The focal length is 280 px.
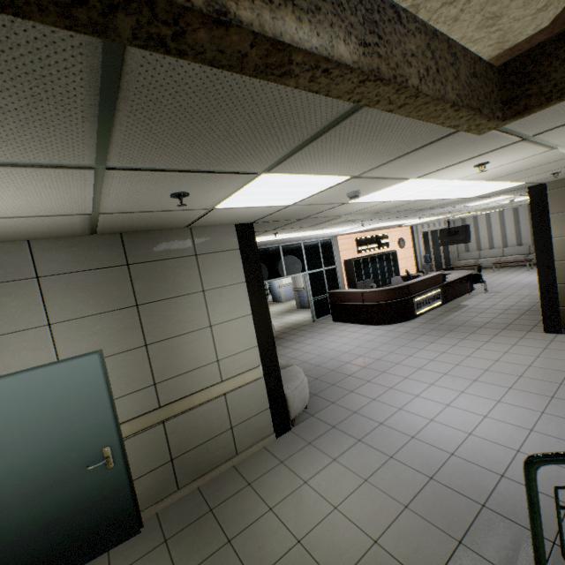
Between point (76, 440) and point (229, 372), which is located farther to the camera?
point (229, 372)

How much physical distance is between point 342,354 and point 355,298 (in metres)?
2.92

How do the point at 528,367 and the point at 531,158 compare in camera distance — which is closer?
the point at 531,158

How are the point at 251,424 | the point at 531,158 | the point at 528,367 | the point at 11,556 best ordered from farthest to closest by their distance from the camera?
the point at 528,367 → the point at 251,424 → the point at 531,158 → the point at 11,556

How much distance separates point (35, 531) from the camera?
2.64m

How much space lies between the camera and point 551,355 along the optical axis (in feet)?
17.5

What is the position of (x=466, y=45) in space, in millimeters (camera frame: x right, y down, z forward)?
(881, -1135, 1353)

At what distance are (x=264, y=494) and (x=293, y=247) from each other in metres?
8.63

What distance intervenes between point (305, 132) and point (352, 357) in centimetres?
634

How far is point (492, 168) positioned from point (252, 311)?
3.53 m

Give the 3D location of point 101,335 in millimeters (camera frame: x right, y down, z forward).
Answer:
(-2002, 589, 3117)

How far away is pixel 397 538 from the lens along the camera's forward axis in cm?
255

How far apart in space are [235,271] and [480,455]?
3.79 metres

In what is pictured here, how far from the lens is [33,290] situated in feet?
9.23

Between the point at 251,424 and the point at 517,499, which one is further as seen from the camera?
the point at 251,424

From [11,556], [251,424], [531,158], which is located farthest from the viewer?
[251,424]

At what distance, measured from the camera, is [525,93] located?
1509 mm

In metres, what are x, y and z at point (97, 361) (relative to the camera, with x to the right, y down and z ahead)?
(-1.90, 0.81, 2.91)

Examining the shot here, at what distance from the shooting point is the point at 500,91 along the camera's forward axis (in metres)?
1.59

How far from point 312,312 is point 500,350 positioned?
6.43 metres

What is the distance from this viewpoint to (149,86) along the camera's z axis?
3.05ft

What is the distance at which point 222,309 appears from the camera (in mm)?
3936

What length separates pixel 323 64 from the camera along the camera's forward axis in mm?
844
